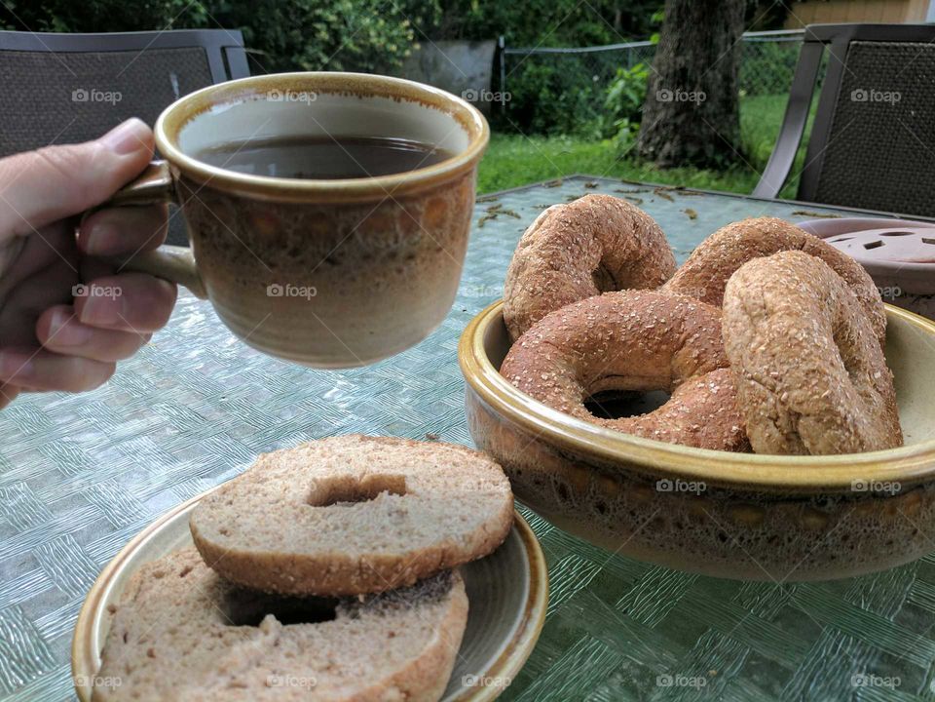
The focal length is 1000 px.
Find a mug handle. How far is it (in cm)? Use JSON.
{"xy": [167, 253], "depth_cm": 30.9}
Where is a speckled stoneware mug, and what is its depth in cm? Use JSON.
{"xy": [317, 228], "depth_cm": 26.5}
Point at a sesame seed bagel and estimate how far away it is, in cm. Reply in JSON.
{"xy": [354, 517], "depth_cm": 34.7}
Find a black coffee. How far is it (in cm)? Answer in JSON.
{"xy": [323, 156], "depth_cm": 31.7}
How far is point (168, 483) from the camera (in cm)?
42.9
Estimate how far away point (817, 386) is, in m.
0.362
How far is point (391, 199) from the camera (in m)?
0.264
